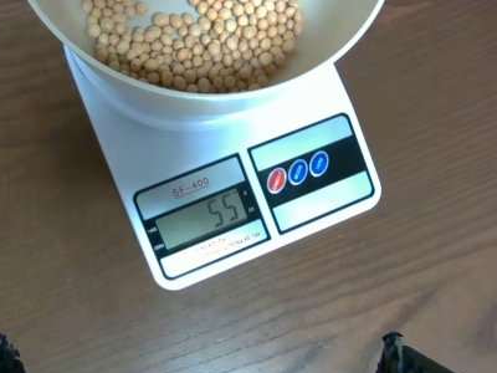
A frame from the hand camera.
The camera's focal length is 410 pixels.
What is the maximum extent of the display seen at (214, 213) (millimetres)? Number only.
52
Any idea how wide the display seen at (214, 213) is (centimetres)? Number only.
2
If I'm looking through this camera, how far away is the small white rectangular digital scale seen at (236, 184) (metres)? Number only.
0.24
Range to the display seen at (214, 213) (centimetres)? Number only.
24
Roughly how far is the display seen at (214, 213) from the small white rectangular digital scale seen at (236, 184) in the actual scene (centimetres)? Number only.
2
